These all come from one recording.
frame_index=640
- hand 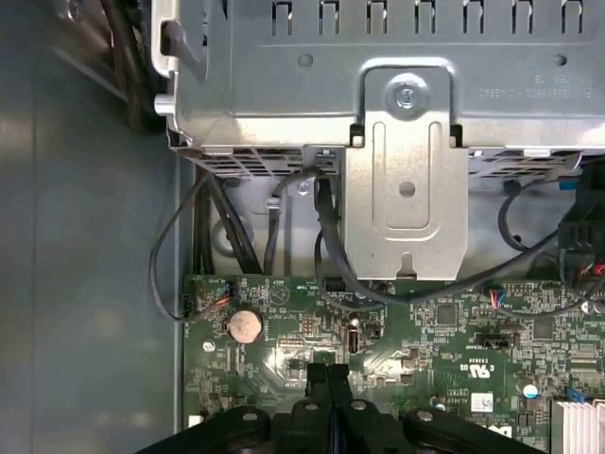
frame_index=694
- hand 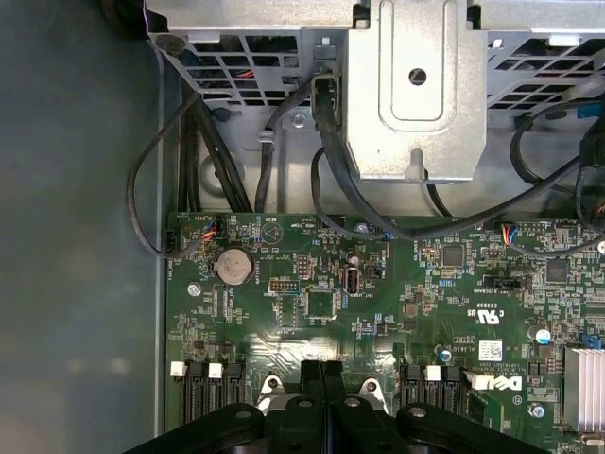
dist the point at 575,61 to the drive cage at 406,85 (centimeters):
8.4
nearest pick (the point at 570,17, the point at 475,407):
point at 570,17
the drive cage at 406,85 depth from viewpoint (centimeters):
12.9
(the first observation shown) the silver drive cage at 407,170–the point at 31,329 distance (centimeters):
13.5
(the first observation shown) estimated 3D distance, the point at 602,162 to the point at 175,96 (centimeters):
18.4
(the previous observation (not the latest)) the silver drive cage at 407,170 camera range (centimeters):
14.8
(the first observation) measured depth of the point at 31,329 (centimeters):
10.3
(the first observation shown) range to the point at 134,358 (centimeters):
17.7
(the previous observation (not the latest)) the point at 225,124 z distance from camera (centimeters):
15.3
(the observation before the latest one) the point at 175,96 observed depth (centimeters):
9.3
